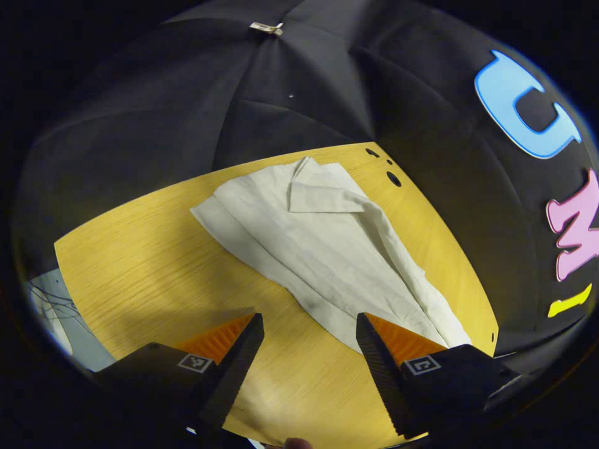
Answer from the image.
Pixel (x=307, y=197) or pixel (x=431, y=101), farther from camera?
Pixel (x=431, y=101).
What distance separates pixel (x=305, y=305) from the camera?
16.7 centimeters.
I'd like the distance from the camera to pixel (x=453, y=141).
36.8 centimeters.
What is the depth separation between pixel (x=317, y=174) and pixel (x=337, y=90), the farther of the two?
17.6 centimeters.
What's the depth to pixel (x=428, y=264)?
33.8 centimeters.
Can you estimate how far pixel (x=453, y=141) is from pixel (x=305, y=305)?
56.0 centimeters.
